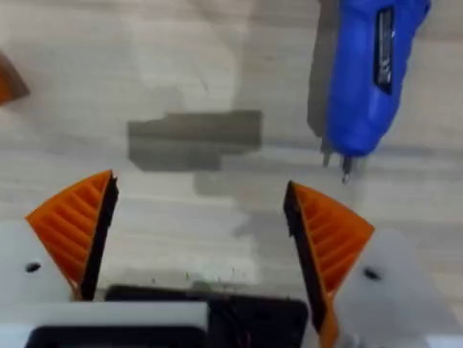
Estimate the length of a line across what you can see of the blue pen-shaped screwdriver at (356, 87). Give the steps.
Actual span ≈ 4.6 cm
Edge pixels: (330, 84), (401, 93)
Span in the image = √((401 − 330)² + (93 − 84)²) = 72 px
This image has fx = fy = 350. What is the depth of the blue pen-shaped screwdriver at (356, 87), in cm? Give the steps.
Depth = focal length × actual span / span in the image = 350 × 4.6 / 72 = 22.4 cm
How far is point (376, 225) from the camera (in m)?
0.326
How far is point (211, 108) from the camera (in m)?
0.283
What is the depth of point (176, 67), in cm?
27.0
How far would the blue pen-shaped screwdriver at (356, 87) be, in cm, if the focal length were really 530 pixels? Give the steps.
Depth = focal length × actual span / span in the image = 530 × 4.6 / 72 = 33.9 cm
